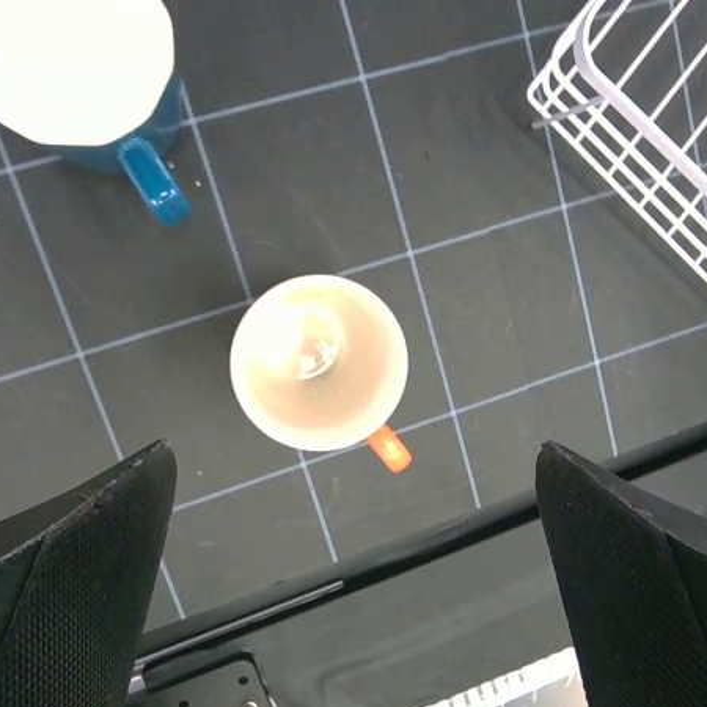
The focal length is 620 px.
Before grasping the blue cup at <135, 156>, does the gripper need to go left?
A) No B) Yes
B) Yes
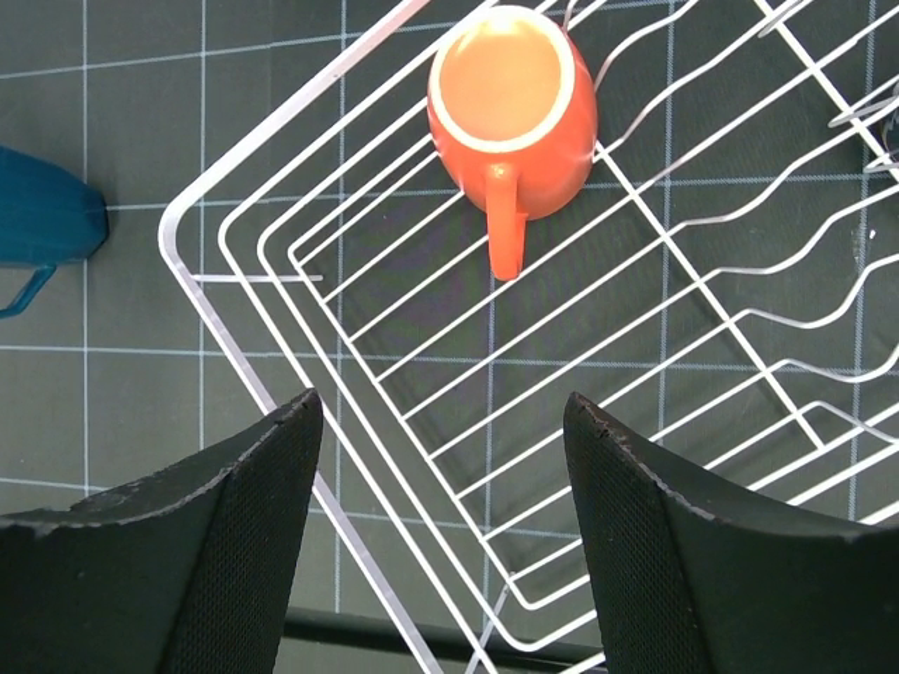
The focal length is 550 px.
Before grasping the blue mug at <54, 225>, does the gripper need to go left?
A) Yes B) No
A) Yes
